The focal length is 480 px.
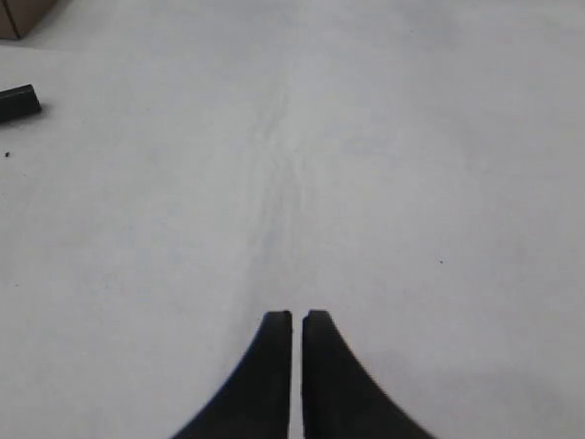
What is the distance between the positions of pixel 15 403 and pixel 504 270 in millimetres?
245

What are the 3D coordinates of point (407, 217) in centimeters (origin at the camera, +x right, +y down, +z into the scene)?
(6.9, -0.1, 28.4)

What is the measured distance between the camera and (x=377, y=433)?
65mm

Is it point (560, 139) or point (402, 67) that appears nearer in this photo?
point (560, 139)

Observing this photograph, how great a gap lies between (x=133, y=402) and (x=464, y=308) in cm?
16.4

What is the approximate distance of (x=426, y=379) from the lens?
8.85 inches

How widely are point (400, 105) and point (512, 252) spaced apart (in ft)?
0.451

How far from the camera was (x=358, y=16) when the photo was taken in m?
0.427

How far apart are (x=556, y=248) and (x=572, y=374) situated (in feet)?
0.247

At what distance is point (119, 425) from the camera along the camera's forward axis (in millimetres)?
206

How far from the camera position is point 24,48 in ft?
1.204

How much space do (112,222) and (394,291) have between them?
0.523 feet

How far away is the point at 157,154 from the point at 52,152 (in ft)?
0.210

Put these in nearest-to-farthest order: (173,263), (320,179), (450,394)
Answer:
(450,394) → (173,263) → (320,179)

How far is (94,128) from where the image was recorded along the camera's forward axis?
317 millimetres

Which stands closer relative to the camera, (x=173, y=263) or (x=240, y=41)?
(x=173, y=263)

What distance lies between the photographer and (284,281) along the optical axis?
252mm

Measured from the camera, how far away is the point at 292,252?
26.4 cm

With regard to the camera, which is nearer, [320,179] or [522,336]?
[522,336]

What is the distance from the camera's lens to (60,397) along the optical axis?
0.693 ft

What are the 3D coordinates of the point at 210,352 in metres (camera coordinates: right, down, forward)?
(-0.038, 0.062, 0.227)

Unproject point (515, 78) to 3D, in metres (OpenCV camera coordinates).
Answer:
(0.180, -0.114, 0.381)

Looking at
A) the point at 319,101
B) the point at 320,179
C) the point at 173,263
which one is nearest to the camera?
the point at 173,263
